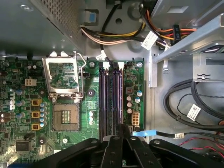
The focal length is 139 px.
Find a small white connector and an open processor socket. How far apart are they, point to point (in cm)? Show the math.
Small white connector: pixel (136, 118), depth ≈ 20.0 cm
Open processor socket: pixel (64, 117), depth ≈ 21.1 cm
Difference across the image ≈ 10.7 cm
Depth difference = 21.1 - 20.0 = 1.1 cm
Total distance = √(difference across the image² + depth difference²) = √(10.7² + 1.1²) = 10.8 cm
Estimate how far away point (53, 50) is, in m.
0.184
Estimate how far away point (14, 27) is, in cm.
11.2
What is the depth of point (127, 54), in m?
0.221
